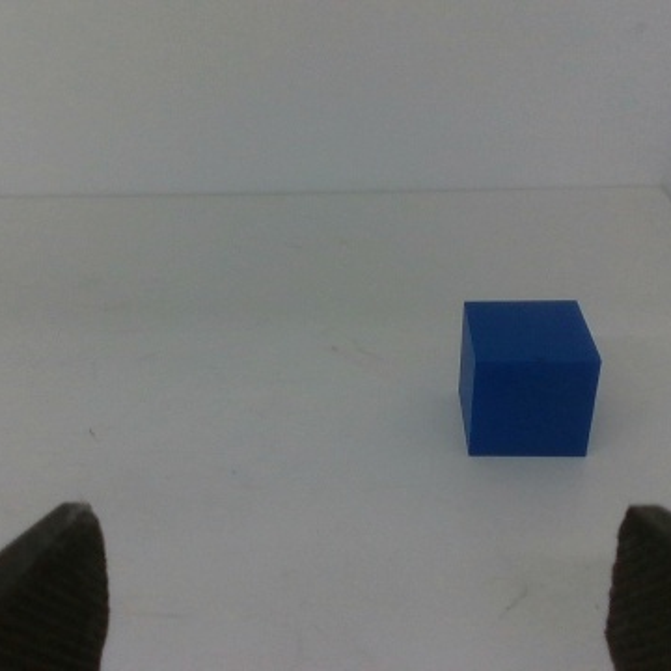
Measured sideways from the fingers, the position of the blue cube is 8.0 centimeters right.
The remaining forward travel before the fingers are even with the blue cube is 22.2 centimeters.
